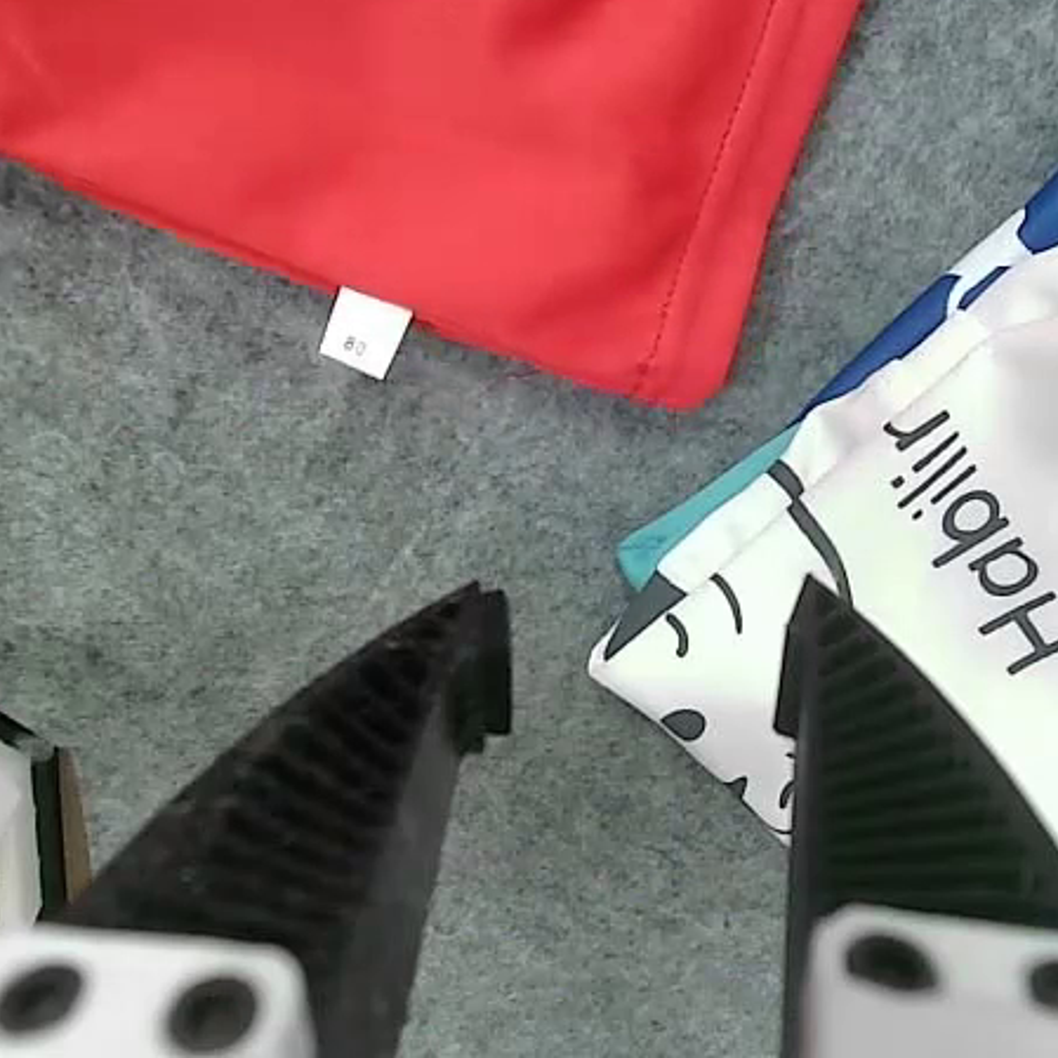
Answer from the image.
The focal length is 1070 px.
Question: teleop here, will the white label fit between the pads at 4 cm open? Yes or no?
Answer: Yes.

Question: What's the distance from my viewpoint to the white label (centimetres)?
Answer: 23 cm or so.

